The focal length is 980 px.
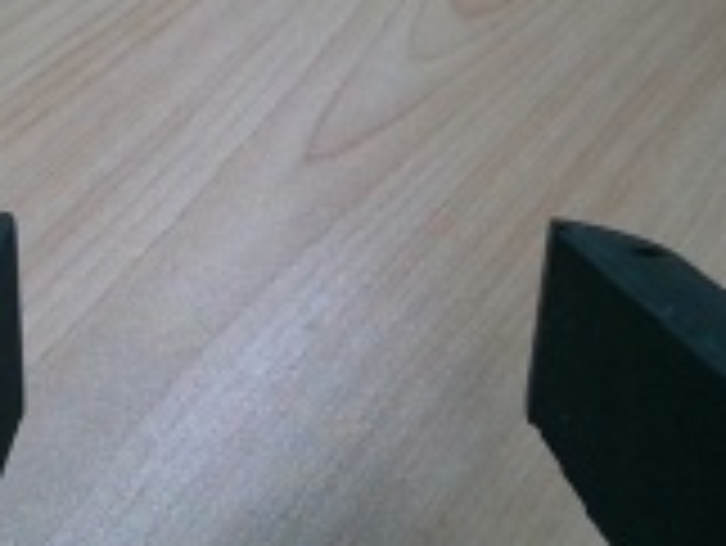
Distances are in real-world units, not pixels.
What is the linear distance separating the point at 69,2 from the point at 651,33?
4.45 inches

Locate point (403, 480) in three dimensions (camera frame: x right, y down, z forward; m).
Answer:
(0.005, 0.027, 0.134)

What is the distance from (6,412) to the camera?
91 mm

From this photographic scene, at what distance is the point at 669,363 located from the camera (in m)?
0.082

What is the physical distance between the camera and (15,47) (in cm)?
18.7

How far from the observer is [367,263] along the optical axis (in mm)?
155

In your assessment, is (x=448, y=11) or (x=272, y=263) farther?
(x=448, y=11)

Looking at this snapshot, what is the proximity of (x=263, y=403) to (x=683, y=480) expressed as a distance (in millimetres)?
71

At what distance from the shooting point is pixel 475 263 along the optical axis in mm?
156

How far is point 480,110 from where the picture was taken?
176mm

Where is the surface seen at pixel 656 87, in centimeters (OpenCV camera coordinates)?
(4.9, -3.2, 17.9)

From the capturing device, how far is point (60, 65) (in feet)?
0.603

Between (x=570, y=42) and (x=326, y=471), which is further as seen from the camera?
(x=570, y=42)

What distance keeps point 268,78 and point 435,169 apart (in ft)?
0.122

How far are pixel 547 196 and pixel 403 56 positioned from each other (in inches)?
1.60

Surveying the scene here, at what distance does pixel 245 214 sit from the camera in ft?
0.530

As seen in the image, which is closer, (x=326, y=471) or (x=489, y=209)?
(x=326, y=471)

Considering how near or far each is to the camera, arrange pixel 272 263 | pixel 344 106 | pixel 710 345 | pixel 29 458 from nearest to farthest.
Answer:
pixel 710 345, pixel 29 458, pixel 272 263, pixel 344 106

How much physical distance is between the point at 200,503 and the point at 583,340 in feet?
0.200

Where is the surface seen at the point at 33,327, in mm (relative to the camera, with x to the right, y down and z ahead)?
(-51, 9, 148)

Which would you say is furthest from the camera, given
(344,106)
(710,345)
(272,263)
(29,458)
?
(344,106)

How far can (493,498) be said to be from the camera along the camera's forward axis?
133mm

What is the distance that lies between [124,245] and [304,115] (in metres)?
0.041
